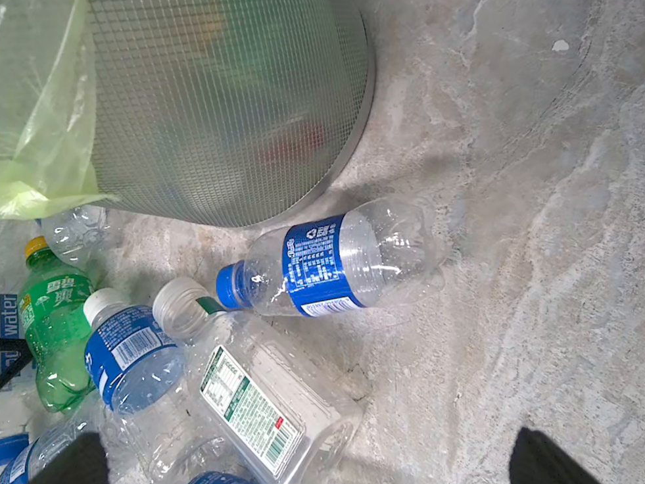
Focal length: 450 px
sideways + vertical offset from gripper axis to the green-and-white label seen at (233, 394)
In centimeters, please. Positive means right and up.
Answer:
-4.0, -12.8
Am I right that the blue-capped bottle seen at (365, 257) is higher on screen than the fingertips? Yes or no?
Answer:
Yes.
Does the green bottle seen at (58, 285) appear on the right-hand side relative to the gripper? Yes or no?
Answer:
No.
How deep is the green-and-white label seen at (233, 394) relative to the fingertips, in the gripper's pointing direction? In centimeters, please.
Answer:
12.8
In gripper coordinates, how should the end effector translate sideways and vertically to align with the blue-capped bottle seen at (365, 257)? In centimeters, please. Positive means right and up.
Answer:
+3.6, -4.9
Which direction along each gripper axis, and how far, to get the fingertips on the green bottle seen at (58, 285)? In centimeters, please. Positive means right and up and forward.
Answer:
-21.3, -14.9, +25.9
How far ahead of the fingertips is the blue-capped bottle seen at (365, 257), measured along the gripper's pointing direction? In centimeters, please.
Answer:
14.5
